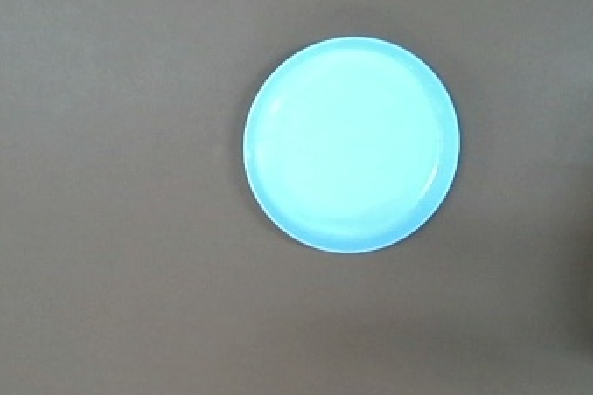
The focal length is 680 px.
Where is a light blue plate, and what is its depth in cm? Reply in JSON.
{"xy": [350, 131], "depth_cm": 59.6}
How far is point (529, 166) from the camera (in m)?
0.60
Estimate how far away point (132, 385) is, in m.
0.66
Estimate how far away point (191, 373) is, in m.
0.66
